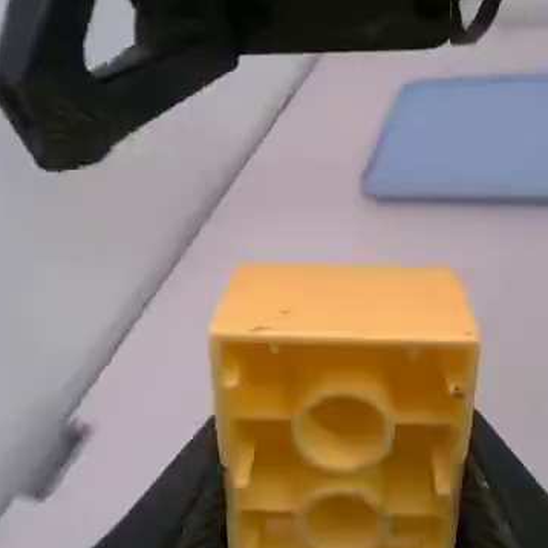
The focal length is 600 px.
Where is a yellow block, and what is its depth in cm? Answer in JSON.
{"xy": [346, 365], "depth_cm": 7.4}
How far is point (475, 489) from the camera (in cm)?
7.2
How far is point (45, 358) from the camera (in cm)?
51.4
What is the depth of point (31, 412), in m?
0.501
